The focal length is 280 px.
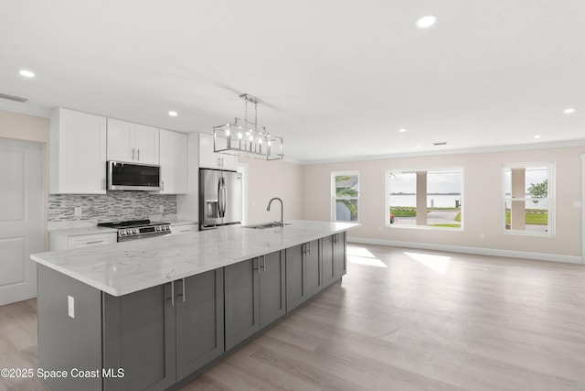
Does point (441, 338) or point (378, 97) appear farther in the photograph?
point (378, 97)

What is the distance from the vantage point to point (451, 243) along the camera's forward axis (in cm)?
656

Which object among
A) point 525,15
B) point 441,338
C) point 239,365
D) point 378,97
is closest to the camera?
point 525,15

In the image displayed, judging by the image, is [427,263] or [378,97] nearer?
[378,97]

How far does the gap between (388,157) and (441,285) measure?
3916 millimetres

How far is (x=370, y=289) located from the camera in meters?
3.89

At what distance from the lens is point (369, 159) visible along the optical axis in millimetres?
7566

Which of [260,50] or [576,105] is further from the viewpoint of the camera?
[576,105]

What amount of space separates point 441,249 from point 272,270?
542cm

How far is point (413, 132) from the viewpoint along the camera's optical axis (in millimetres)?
4719

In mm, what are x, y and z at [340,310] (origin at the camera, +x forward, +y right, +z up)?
(3199, 544, -1305)

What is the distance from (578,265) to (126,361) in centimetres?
727

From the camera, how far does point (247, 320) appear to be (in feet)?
7.79

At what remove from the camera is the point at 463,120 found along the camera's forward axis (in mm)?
3963

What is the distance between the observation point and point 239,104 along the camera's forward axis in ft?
10.7

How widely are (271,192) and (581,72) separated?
5925 mm

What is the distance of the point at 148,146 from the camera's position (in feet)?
14.2

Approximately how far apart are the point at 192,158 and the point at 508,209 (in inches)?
258

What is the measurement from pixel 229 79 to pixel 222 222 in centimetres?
301

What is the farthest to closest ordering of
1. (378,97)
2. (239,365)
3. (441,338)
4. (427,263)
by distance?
(427,263) > (378,97) > (441,338) > (239,365)

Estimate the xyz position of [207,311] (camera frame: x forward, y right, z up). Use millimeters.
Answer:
(2021, -605, -831)

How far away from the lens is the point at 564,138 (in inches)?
203

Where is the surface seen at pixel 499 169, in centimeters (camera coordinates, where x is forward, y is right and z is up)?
(606, 444, 55)
